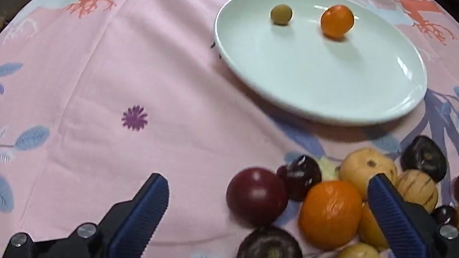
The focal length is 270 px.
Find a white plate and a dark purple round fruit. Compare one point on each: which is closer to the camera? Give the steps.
White plate: pixel (368, 78), depth: about 30.0 cm
Dark purple round fruit: pixel (256, 195), depth: about 15.9 cm
Comparison: 15.9 < 30.0
Closer to the camera: dark purple round fruit
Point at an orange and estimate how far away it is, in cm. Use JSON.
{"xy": [331, 209], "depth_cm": 15.2}
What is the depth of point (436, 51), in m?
0.382
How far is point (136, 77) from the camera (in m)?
0.255
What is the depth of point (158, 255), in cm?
14.8
